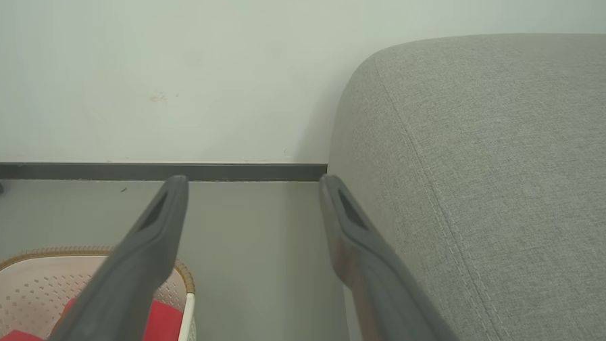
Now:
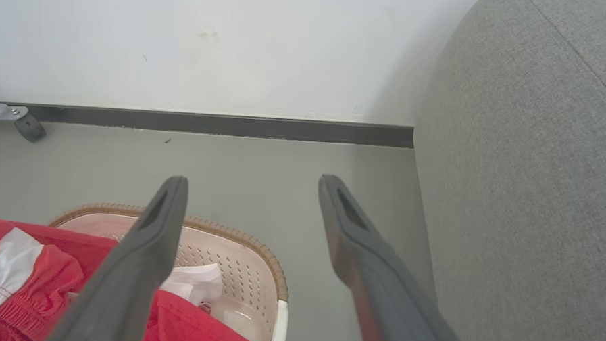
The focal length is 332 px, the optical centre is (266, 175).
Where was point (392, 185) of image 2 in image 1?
[319, 213]
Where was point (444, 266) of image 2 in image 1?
hidden
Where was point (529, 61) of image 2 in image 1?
[373, 115]
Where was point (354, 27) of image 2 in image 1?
[273, 90]
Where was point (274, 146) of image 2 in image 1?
[220, 188]
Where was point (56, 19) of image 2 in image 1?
[18, 88]
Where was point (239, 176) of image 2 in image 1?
[189, 216]
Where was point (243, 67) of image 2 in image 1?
[188, 123]
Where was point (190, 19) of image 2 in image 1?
[140, 86]
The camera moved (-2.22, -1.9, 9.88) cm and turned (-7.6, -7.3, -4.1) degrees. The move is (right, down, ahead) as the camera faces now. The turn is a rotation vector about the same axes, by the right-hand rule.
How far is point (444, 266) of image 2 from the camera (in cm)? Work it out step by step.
In image 1: hidden, so can't triangulate
Depth: about 30.4 cm
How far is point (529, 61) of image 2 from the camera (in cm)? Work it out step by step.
In image 1: (373, 115)
Lens distortion: too large to triangulate
Depth: about 23.3 cm
